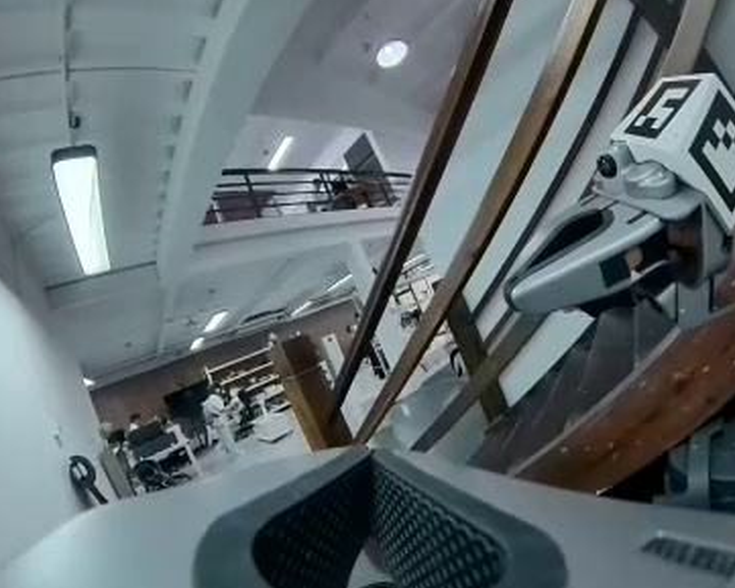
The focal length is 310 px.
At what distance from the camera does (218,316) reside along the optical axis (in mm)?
4793

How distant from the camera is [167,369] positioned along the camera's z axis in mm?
5627

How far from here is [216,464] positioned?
5.198m

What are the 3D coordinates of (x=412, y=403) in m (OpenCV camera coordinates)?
(0.637, 1.564, 4.171)

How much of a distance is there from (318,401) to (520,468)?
0.844 metres

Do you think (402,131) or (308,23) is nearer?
(308,23)

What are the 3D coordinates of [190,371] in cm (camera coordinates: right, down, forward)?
(-376.6, 163.2, 587.6)

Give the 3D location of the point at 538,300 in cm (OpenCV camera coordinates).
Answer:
(10.7, 0.3, 17.7)

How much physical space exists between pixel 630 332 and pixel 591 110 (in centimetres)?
137.3

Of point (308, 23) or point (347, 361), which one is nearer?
point (347, 361)

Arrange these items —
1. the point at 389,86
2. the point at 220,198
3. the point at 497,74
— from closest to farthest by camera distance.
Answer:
the point at 497,74 → the point at 220,198 → the point at 389,86

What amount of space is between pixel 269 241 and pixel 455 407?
3.237 meters

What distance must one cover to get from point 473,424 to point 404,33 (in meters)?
6.151

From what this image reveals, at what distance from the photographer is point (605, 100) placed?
4.278ft

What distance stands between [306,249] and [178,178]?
2283mm

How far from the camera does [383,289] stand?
867 mm

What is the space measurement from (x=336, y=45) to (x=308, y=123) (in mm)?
1514

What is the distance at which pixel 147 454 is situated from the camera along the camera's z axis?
422.3 cm

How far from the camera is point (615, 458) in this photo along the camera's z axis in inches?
22.17

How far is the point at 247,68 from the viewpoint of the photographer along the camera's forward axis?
1.070 m

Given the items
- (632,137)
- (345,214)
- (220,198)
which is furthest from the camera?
(345,214)

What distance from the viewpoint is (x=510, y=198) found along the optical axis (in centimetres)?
57.0
